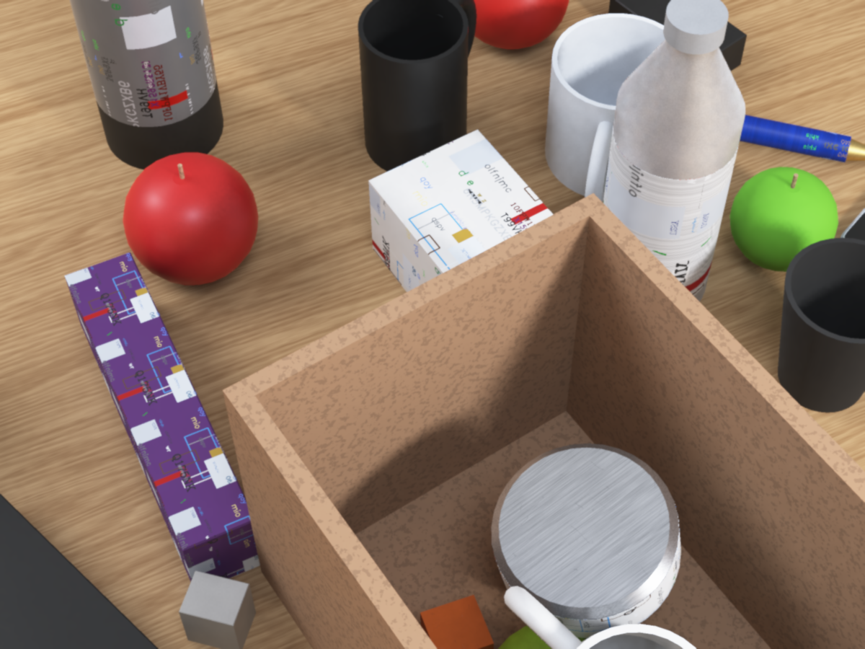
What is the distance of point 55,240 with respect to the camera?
3.006 ft

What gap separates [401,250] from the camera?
86.4cm

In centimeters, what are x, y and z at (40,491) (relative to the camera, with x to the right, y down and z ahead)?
(-21.2, 9.0, 81.2)

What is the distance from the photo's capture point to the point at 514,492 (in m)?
0.691

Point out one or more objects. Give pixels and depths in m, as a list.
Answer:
- mug (414, 89): 0.882 m
- block (218, 611): 0.733 m

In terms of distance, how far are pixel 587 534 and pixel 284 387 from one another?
0.496 ft

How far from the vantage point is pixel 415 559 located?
783 mm

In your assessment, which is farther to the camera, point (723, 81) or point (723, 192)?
point (723, 192)

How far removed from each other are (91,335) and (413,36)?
0.278 m

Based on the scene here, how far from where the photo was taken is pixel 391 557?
2.573 feet

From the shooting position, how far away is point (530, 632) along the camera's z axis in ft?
2.278

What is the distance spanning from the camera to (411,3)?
910 mm

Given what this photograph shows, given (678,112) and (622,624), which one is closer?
(622,624)

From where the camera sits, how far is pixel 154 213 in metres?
0.843

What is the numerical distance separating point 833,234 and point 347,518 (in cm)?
33.0

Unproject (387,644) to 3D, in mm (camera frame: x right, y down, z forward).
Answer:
(-18, 127, 599)

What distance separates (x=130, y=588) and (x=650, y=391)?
0.286 metres

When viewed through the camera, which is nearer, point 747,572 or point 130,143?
point 747,572
